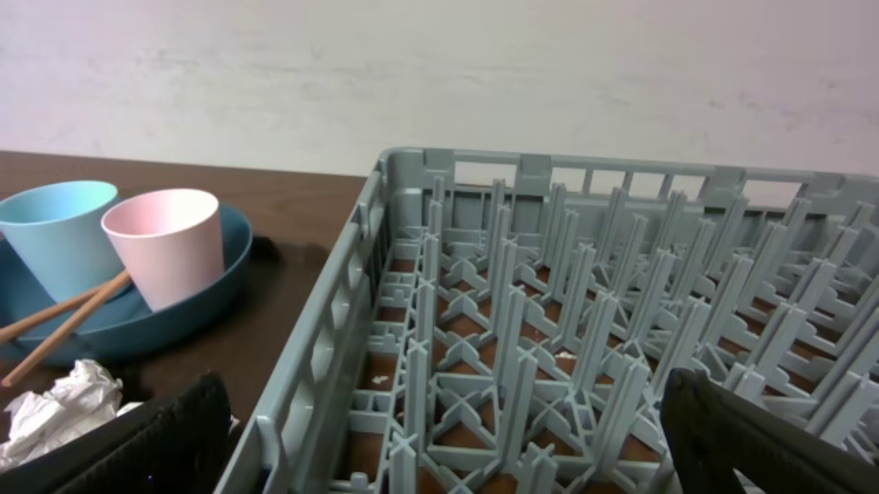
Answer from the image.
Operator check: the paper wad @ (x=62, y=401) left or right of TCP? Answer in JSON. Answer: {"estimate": "left"}
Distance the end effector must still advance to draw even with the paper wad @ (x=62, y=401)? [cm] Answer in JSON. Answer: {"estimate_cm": 11.1}
